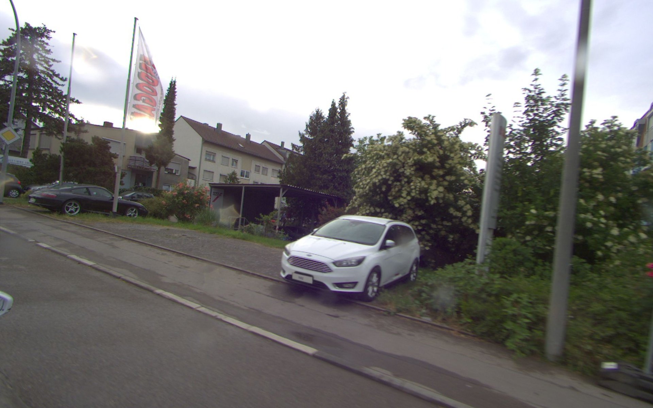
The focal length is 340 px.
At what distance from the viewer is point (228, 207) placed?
2823 centimetres

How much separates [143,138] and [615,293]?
3924cm

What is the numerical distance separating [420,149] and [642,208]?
579cm

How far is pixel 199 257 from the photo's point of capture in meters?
8.06

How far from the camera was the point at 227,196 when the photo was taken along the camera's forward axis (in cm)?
2806

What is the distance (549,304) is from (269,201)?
95.9ft

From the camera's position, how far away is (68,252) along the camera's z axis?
7.18m

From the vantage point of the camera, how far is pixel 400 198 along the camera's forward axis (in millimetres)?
11236

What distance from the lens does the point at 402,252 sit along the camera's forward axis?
23.3 feet

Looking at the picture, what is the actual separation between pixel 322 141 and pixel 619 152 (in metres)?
23.8

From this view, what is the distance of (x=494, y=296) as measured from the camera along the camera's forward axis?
5.14 meters

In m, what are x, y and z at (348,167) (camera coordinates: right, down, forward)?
(1.83, -3.92, 29.89)

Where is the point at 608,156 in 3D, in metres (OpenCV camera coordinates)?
(6.72, -1.31, 8.02)

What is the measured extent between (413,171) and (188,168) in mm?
35617

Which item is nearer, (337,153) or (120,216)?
(120,216)

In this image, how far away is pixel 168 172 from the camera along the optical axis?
3880cm

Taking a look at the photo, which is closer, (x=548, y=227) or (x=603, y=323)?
(x=603, y=323)

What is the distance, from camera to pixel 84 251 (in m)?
7.46

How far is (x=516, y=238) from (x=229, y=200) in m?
23.7

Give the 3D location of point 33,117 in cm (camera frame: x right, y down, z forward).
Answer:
(-2140, -667, 2440)

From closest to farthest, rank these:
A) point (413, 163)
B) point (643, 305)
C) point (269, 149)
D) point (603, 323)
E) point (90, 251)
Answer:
point (643, 305), point (603, 323), point (90, 251), point (413, 163), point (269, 149)

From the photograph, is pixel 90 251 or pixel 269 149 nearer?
pixel 90 251

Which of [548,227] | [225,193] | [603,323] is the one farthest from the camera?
[225,193]
